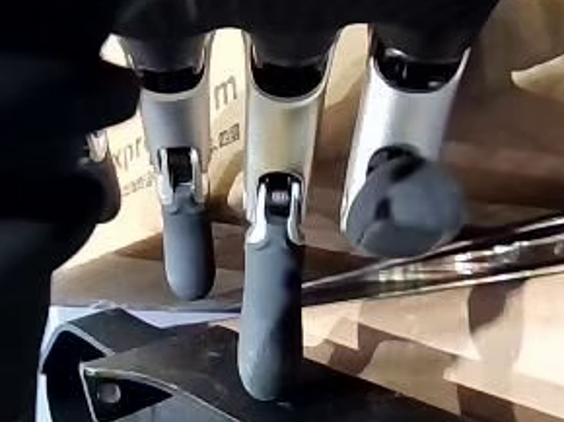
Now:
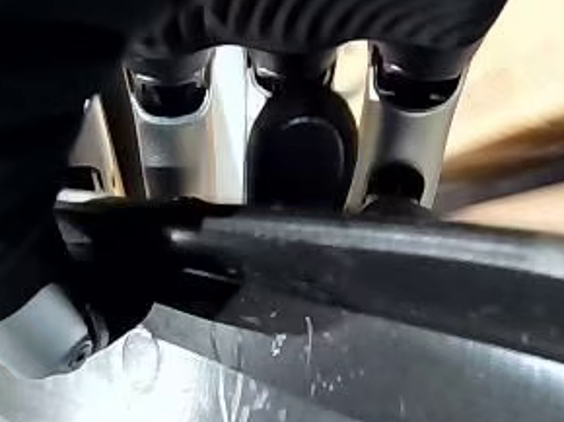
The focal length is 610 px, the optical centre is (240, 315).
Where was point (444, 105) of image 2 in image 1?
on the gripper
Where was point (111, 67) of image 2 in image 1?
on the gripper
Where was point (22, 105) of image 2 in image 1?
on the gripper
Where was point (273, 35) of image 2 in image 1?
on the gripper
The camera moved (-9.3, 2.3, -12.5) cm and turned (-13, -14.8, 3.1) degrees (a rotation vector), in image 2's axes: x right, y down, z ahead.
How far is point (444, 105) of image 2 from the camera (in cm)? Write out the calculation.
Match in image 1: it moves with the camera, so can't triangulate
Depth by eye: about 11.9 cm
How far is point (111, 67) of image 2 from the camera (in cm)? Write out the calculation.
Match in image 1: it moves with the camera, so can't triangulate
Depth by eye: about 6.1 cm
